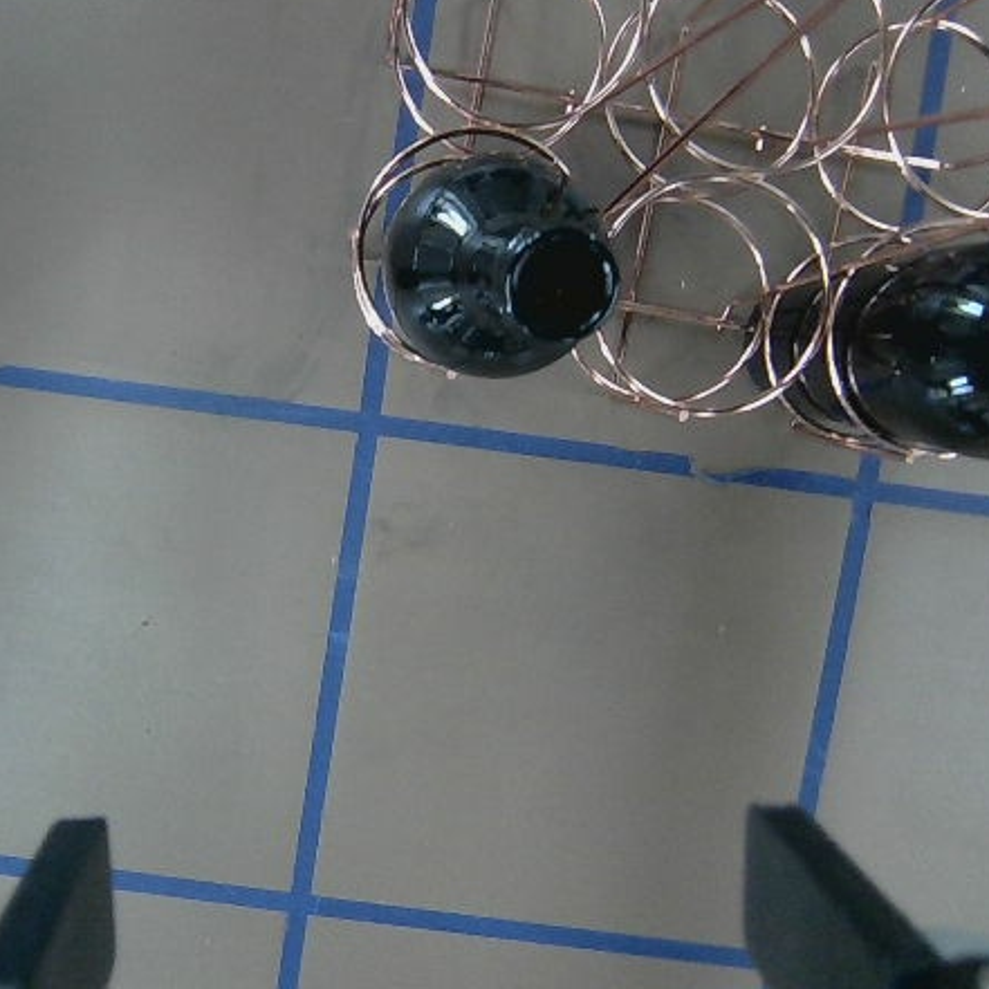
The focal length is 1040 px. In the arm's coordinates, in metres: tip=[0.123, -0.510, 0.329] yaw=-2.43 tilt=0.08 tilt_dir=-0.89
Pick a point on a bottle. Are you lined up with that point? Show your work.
Bottle: pixel (501, 270)
Going straight down, the gripper lands at: (370, 547)
Offset right in the image: about 0.026 m
Offset up in the image: about 0.095 m
Image right, in the arm's axes = (cos(yaw), sin(yaw)) = (cos(-2.43), sin(-2.43)) = (-0.757, -0.653)
Image up, in the arm's axes = (-sin(yaw), cos(yaw)) = (0.653, -0.757)
Move = offset right * image right + offset up * image up = 0.026 * (-0.757, -0.653) + 0.095 * (0.653, -0.757) = (0.042, -0.089) m
Goal = tip + move = (0.123, -0.510) + (0.042, -0.089) = (0.165, -0.599) m
Distance to move = sqrt(0.042^2 + (-0.089)^2) = 0.098 m
Lined up (within 0.02 m)? 0.098 >= 0.02, so no
